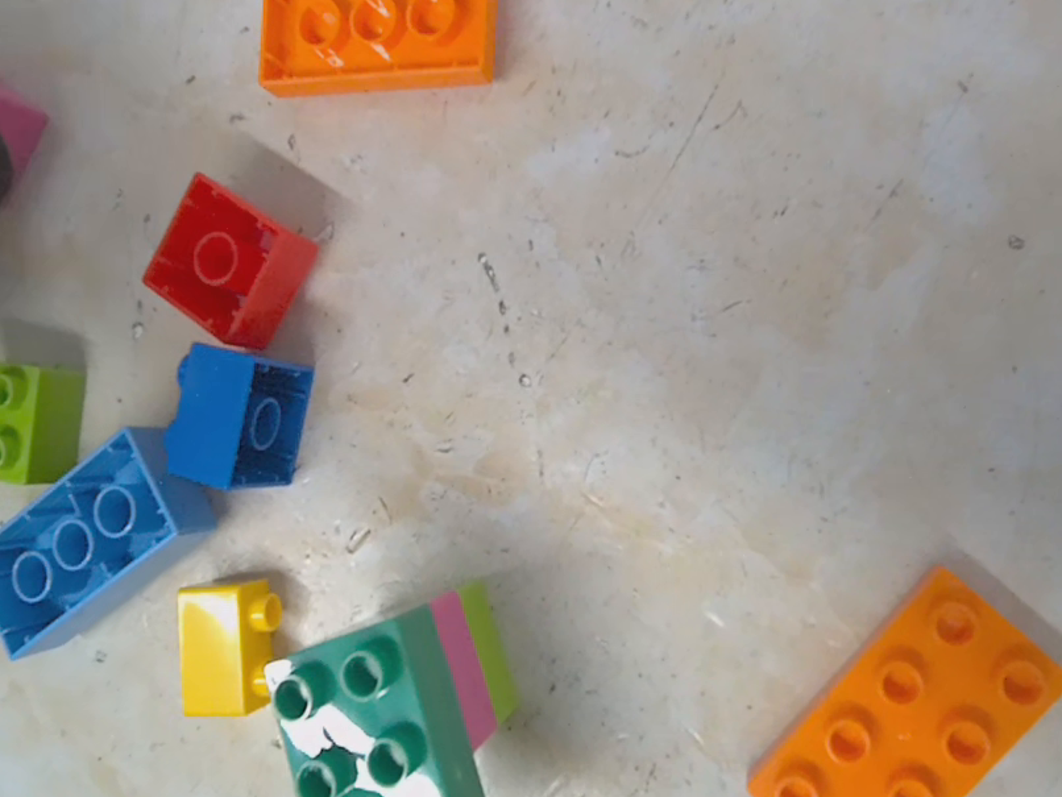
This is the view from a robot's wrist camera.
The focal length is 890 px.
<question>If the studs-up orange long brick near [949, 683] were moved to the other side of the blue square brick near [237, 424], which way would it travel in the picture, right or left?</question>
<answer>left</answer>
<question>A hand reaching in from which edge of the photo is more likely to knock the yellow square brick near [229, 611], left or right?</question>
<answer>left</answer>
<question>Looking through the camera, which side of the studs-up orange long brick near [949, 683] does the green long brick near [361, 694] not sit on, right or left?</question>
<answer>right</answer>
<question>Pushing the blue square brick near [237, 424] leftward: does that bring it nearer the image centre?</question>
<answer>no</answer>
<question>Scanning this photo from bottom to top, which do you reach first, the studs-up orange long brick near [949, 683] or the blue square brick near [237, 424]?</question>
<answer>the studs-up orange long brick</answer>
